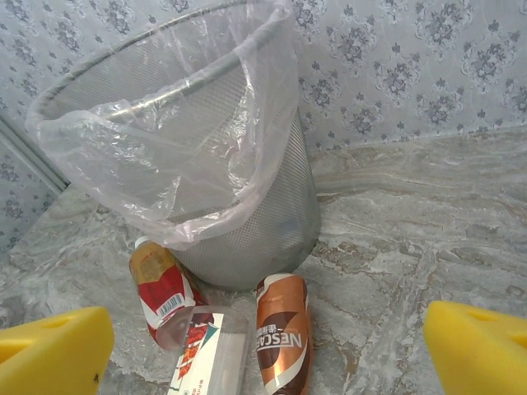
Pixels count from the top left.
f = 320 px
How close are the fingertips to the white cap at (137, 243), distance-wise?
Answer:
It's 17.3 in.
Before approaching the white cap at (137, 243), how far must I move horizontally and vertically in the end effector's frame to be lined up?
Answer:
It's 7.5 in to the left and 7.8 in down.
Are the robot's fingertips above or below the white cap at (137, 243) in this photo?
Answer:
The robot's fingertips appear below the white cap at (137, 243) in the photo.
